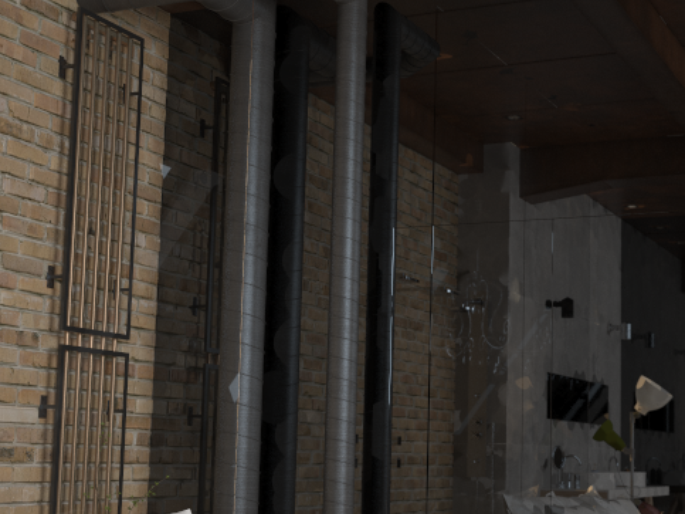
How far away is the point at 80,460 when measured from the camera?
4002mm

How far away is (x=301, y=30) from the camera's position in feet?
19.7

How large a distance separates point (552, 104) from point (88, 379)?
2.38m

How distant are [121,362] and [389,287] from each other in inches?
66.1

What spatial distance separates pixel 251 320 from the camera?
18.5 ft

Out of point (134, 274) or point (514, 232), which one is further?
point (514, 232)

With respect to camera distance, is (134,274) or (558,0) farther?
(558,0)

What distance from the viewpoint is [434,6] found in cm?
570

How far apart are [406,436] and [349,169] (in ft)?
3.89

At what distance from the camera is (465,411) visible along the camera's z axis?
5332mm

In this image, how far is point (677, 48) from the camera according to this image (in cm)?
514

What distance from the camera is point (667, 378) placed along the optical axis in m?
4.95

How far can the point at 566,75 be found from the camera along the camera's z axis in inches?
211

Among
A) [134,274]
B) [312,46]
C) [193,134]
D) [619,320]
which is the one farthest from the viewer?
[312,46]

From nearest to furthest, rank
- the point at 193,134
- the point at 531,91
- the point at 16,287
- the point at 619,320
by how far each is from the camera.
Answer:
the point at 16,287, the point at 193,134, the point at 619,320, the point at 531,91

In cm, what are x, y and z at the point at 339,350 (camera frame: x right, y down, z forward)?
(-1, 40, 538)

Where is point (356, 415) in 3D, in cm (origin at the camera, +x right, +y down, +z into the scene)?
(6, 70, 557)

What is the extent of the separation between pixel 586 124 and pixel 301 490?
6.72ft

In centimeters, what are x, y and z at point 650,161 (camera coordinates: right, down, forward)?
(127, -40, 512)

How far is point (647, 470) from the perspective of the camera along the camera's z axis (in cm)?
493

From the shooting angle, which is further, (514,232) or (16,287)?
(514,232)

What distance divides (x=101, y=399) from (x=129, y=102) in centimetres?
100

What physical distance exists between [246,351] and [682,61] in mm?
2253
